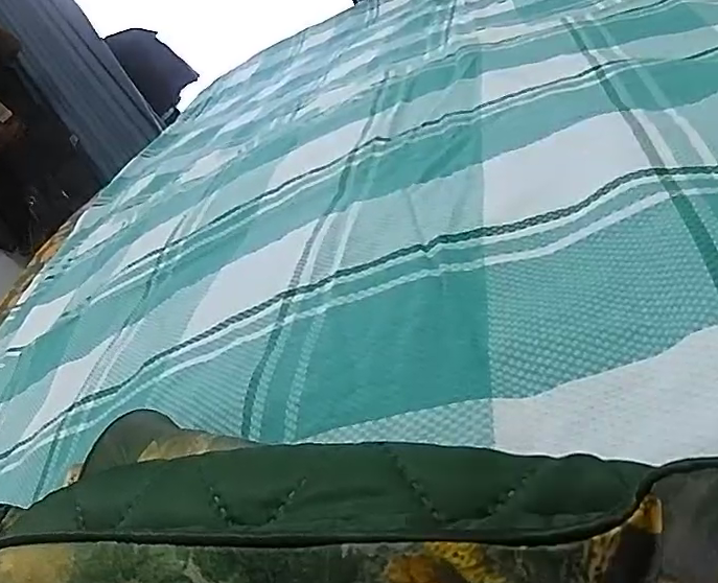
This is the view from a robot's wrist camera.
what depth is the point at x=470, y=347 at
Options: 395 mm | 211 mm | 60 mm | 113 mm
211 mm

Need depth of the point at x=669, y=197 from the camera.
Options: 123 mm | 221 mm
221 mm

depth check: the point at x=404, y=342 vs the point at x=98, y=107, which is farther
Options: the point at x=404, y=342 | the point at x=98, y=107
the point at x=98, y=107

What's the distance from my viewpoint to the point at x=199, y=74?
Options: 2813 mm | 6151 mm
2813 mm

